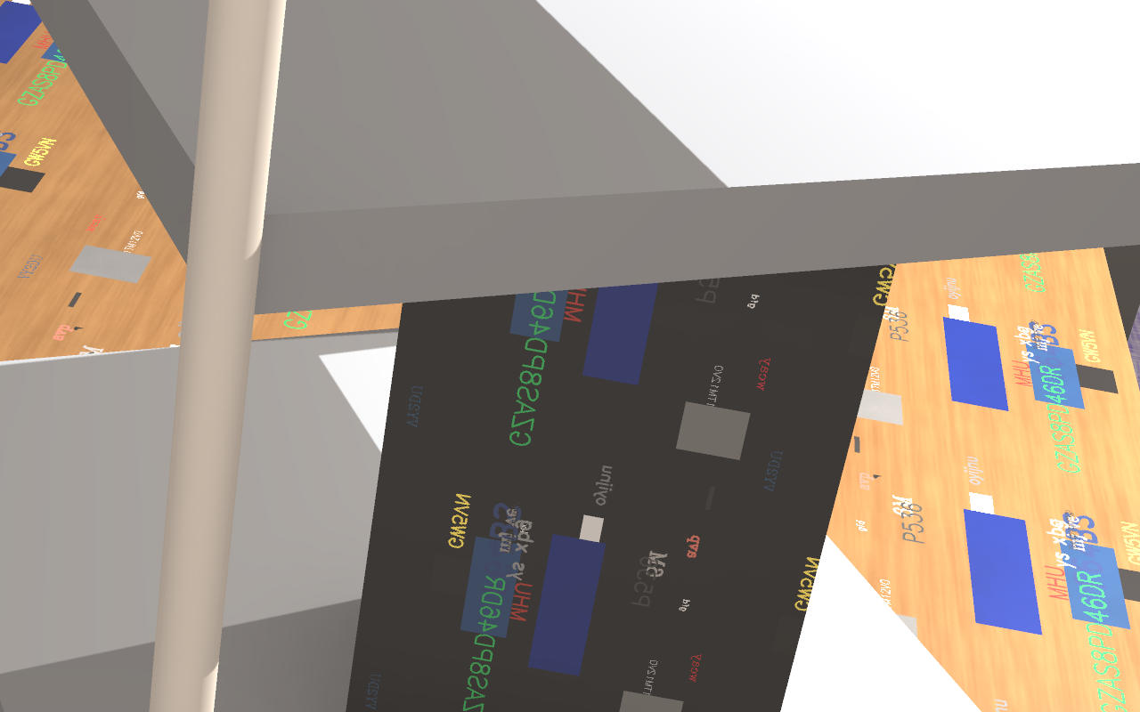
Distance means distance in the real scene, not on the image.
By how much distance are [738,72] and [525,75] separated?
0.136 feet

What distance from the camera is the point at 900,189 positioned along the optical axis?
38.2cm

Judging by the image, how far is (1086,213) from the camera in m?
0.403

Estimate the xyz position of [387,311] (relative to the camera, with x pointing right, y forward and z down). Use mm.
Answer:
(-89, 1112, -22)

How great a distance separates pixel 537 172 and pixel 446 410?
114 mm

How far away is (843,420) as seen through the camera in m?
0.458

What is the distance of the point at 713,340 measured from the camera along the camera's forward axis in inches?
17.77

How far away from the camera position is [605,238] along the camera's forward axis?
0.361 m

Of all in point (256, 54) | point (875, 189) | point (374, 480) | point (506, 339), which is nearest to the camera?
point (256, 54)

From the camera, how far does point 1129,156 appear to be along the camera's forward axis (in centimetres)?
40.4

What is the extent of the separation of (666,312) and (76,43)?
0.413 feet

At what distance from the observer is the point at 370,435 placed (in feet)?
2.076

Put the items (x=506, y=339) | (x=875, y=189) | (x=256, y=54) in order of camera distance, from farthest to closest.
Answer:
(x=506, y=339) > (x=875, y=189) > (x=256, y=54)

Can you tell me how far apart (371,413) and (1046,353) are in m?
0.621

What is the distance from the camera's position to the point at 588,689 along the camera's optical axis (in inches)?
19.53

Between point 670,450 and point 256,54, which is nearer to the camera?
point 256,54

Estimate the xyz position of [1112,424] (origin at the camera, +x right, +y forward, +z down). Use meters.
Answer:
(0.270, 1.129, 0.034)

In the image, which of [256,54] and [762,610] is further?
[762,610]

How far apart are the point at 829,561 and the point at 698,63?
0.776 ft

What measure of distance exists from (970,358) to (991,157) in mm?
784

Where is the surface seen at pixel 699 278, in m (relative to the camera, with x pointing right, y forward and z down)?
(0.021, 0.373, -0.013)

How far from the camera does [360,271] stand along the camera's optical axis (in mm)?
344
